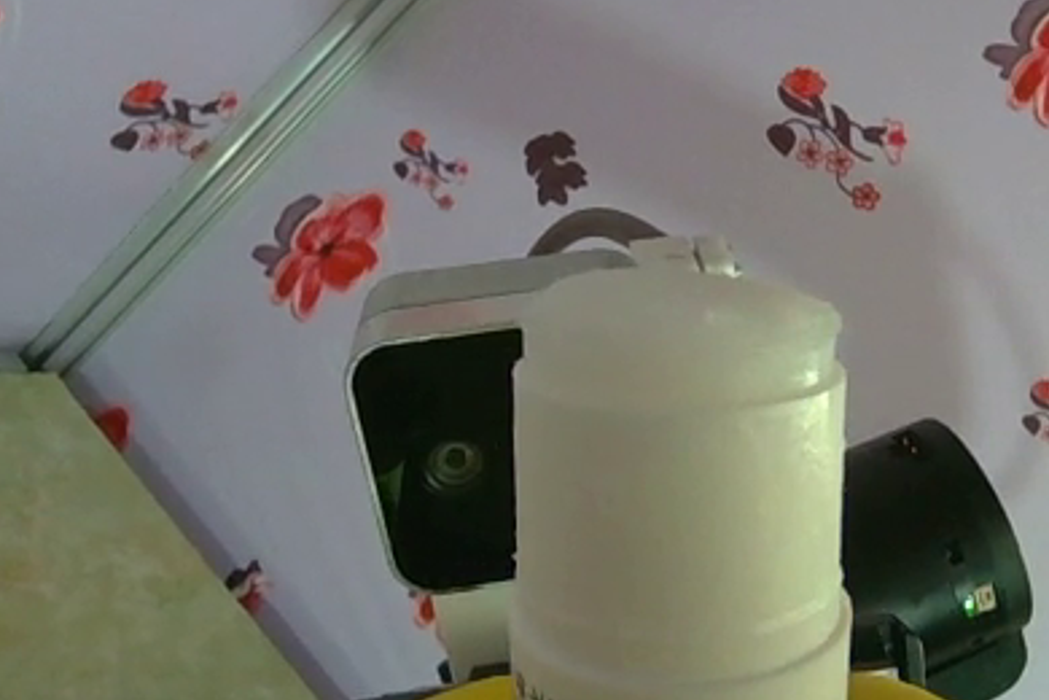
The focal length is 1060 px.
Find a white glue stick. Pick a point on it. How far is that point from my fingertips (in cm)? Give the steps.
Where the fingertips would meet: pixel (679, 674), depth ≈ 9.5 cm
White glue stick: pixel (681, 612), depth ≈ 6.7 cm
Forward = object depth − fingertip depth = 6.7 − 9.5 = -2.8 cm
Right of the fingertips ≈ 0.0 cm
Down from the fingertips ≈ -1.3 cm
Total distance = √(forward² + right² + down²) = √((-2.8)² + 0.0² + (-1.3)²) = 3.1 cm
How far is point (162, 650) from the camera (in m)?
0.682
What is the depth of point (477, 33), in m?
0.815
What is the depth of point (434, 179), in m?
0.819
